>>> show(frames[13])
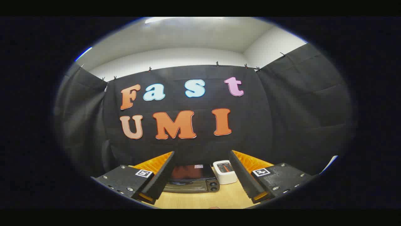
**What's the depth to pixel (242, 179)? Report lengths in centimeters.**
approximately 7.7 cm

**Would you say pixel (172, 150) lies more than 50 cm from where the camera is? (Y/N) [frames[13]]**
Y

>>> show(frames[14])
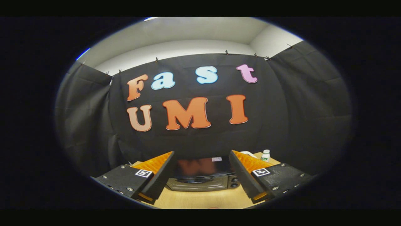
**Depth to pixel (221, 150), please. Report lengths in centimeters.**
approximately 83.8 cm

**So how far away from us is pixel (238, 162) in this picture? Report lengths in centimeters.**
approximately 10.1 cm

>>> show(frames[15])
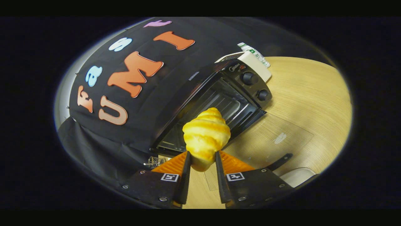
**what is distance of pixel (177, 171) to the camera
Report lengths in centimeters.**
approximately 9.4 cm

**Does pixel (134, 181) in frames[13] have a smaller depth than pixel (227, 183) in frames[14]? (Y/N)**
Y

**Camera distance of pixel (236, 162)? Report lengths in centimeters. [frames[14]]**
approximately 11.0 cm

